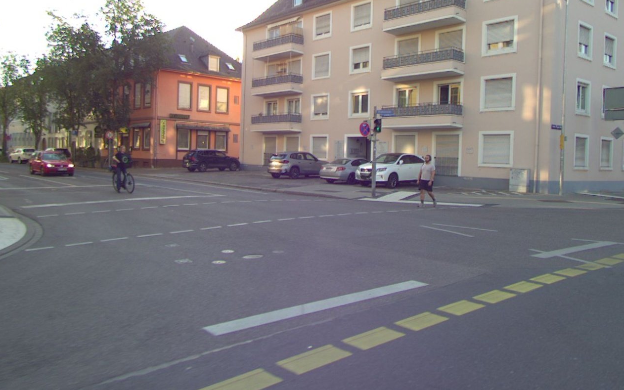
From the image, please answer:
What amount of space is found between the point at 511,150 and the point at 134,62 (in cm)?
2878

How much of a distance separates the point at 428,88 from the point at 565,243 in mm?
18951

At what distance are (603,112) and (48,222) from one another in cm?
2656

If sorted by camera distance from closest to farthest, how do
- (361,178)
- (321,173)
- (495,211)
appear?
(495,211), (361,178), (321,173)

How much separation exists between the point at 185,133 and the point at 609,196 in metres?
34.0

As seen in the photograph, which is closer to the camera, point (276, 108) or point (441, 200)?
point (441, 200)

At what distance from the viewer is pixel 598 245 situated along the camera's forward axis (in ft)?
30.7

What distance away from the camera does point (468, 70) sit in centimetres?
2545

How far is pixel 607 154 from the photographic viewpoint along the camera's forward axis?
89.0 ft

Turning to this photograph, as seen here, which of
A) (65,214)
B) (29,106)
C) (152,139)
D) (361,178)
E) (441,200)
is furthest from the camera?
(29,106)

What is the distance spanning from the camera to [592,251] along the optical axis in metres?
8.63

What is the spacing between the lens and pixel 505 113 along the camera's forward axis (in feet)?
79.5

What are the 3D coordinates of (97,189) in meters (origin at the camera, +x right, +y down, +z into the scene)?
(-8.81, -0.21, 19.56)

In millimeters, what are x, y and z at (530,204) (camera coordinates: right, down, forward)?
(8013, 307, 18757)

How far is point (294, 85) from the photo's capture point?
33472mm

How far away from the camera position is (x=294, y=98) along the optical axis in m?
34.9

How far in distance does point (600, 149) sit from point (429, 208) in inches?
604

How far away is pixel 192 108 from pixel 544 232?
119 feet

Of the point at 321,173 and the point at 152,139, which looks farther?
the point at 152,139

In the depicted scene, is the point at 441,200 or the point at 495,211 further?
the point at 441,200

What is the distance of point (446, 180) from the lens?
2665 centimetres

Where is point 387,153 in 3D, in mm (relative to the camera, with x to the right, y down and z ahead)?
(3844, -2050, 25343)

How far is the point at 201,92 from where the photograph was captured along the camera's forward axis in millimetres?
43556
